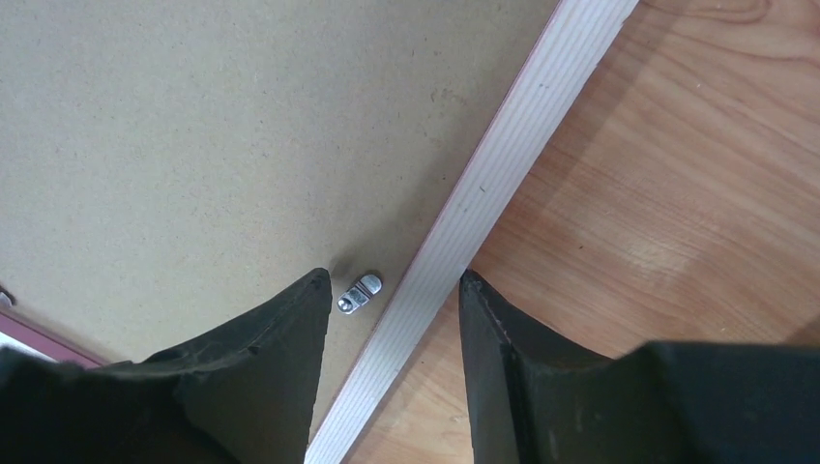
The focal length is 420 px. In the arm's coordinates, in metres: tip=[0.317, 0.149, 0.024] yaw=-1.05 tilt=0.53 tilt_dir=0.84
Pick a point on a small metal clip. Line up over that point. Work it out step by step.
Small metal clip: at (354, 299)
Spot straight below the gripper: (393, 270)
Error right in the picture ≈ -0.015 m
Error up in the picture ≈ -0.012 m
Picture right, in the arm's axes = (cos(yaw), sin(yaw)) = (cos(-1.05), sin(-1.05)) = (0.498, -0.867)
Picture up, in the arm's axes = (-sin(yaw), cos(yaw)) = (0.867, 0.498)
Move = error right × picture right + error up × picture up = -0.015 × (0.498, -0.867) + (-0.012) × (0.867, 0.498) = (-0.018, 0.007) m
Goal = tip + move = (0.317, 0.149) + (-0.018, 0.007) = (0.299, 0.156) m
Distance to move = √((-0.018)² + 0.007²) = 0.019 m
Lined up before moving (within 0.02 m)? 0.019 < 0.02, so yes
